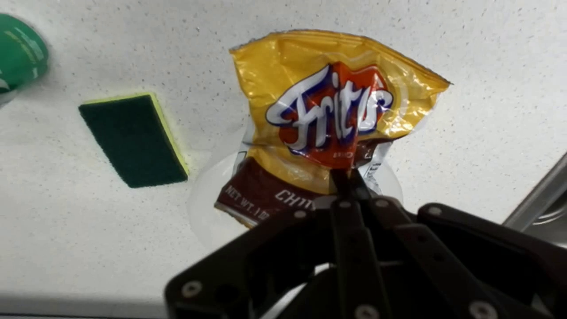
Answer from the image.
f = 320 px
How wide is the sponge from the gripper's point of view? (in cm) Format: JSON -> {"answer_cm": 7.2}
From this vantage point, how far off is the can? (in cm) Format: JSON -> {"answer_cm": 25.1}
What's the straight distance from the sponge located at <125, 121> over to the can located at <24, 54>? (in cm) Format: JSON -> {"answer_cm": 9.0}
